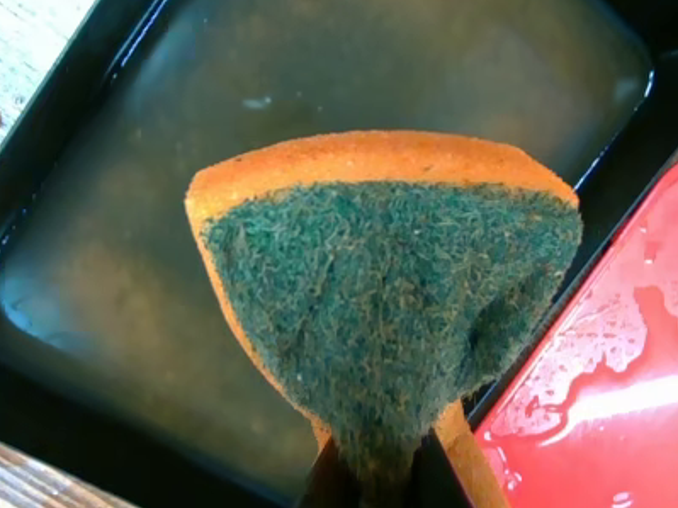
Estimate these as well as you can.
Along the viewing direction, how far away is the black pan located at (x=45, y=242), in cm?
The depth is 22.3 centimeters.
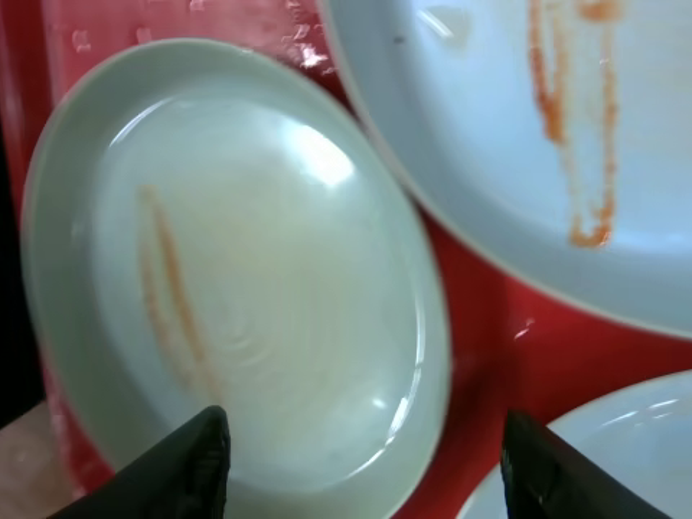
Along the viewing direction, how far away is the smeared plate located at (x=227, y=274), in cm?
The depth is 18.5 centimeters.
